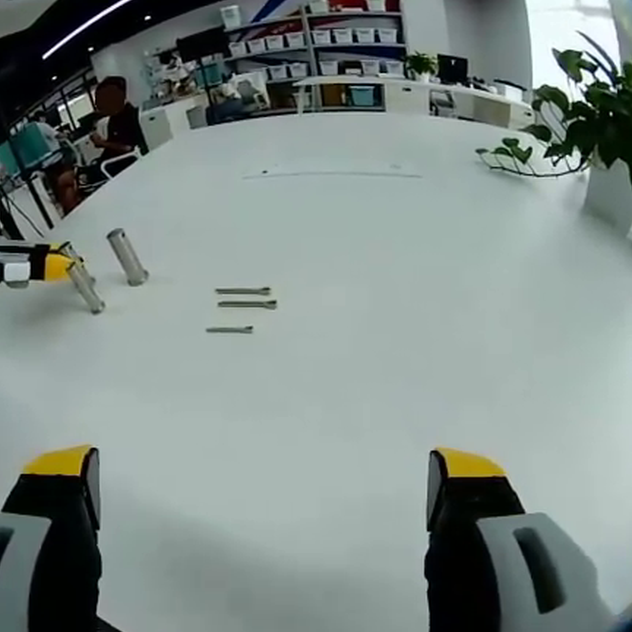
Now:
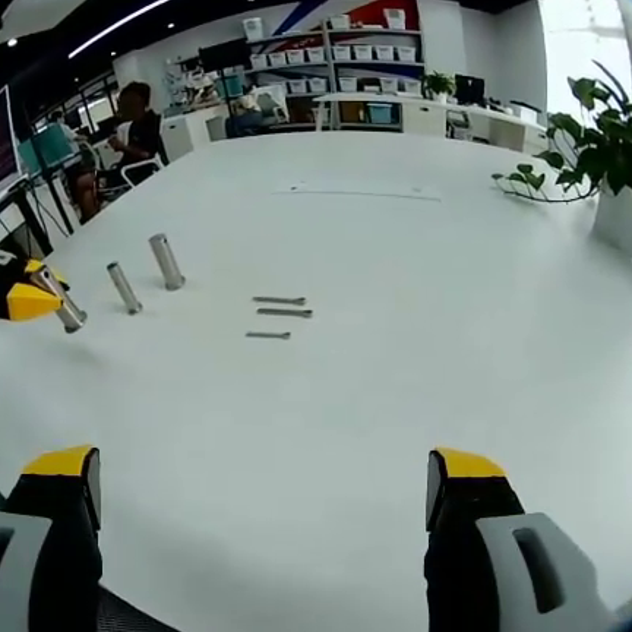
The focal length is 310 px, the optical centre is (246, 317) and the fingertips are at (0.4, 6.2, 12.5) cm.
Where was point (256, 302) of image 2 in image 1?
[219, 294]
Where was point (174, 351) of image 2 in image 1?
[134, 351]
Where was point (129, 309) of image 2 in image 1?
[91, 308]
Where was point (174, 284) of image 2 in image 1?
[137, 280]
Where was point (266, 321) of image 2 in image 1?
[228, 314]
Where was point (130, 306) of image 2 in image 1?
[93, 305]
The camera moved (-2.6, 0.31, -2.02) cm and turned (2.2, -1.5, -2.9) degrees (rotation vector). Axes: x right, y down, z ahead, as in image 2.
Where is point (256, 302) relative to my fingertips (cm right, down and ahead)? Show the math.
Same point in image 1: (219, 294)
Lens distortion: small
Without the rotation = (219, 294) rotated by (-2.2, 1.5, 2.9) degrees = (228, 305)
Disparity in x = 228 − 256 = -28 px
Pixels from centre = 228 − 246 = -18 px
Depth = (focal length × move right − pixels from centre × move ahead) / disparity = (310 × (-2.6) − (-18) × (-2.02)) / (-28) = (-806 − 36.36) / (-28) = -842.36 / (-28) = 30.1 cm
Right of the camera = (x − centre x) × depth / focal length = (256 − 246) × 30.1 / 310 = 1.0 cm
Down from the camera = (y − centre y) × depth / focal length = (302 − 317) × 30.1 / 310 = -1.5 cm
Offset = (right, down, depth) − fingertips = (1.0, -1.5, 30.1) − (0.4, 6.2, 12.5) = (0.6, -7.7, 17.6) cm
Between the fingers? no
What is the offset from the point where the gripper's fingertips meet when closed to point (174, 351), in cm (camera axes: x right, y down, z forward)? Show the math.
Same point in image 1: (134, 351)
Lens distortion: too large to triangulate
Estimated depth ≈ 27.8 cm
Right of the camera ≈ -6.6 cm
Down from the camera ≈ 3.2 cm
Offset = (right, down, depth) − fingertips = (-6.6, 3.2, 27.8) − (0.4, 6.2, 12.5) = (-7.0, -3.0, 15.3) cm
Between the fingers? no
